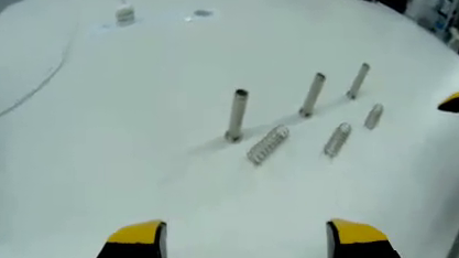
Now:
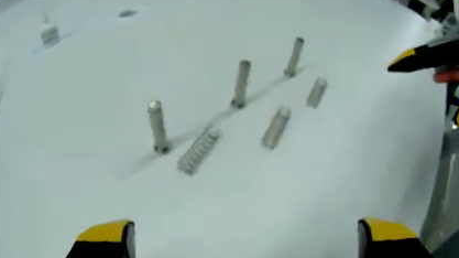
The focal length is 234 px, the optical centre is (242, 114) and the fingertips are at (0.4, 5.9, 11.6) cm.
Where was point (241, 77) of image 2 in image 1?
[314, 88]
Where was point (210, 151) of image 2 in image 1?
[277, 148]
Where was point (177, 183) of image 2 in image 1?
[244, 173]
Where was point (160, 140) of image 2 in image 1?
[234, 127]
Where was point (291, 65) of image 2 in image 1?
[354, 88]
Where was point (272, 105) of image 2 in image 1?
[335, 120]
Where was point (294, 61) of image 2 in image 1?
[357, 84]
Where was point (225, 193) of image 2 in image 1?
[287, 188]
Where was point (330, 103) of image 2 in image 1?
[385, 128]
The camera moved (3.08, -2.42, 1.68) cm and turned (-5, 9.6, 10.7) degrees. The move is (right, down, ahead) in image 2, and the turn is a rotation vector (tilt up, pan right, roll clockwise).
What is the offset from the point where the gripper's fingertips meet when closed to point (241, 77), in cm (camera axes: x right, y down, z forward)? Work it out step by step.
Same point in image 1: (314, 88)
Lens distortion: too large to triangulate
Estimated depth ≈ 23.8 cm
Right of the camera = (x - centre x) × depth / focal length = (241 - 242) × 23.8 / 234 = -0.1 cm
Down from the camera = (y - centre y) × depth / focal length = (77 - 114) × 23.8 / 234 = -3.8 cm
From the fingertips = (right, down, depth) - fingertips = (-0.1, -3.8, 23.8) - (0.4, 5.9, 11.6) = (-0.5, -9.7, 12.2) cm
Between the fingers? no
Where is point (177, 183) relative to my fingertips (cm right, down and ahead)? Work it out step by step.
Same point in image 1: (244, 173)
Lens distortion: too large to triangulate
Estimated depth ≈ 19.3 cm
Right of the camera ≈ -5.7 cm
Down from the camera ≈ 6.0 cm
From the fingertips = (right, down, depth) - fingertips = (-5.7, 6.0, 19.3) - (0.4, 5.9, 11.6) = (-6.1, 0.1, 7.7) cm
Between the fingers? no
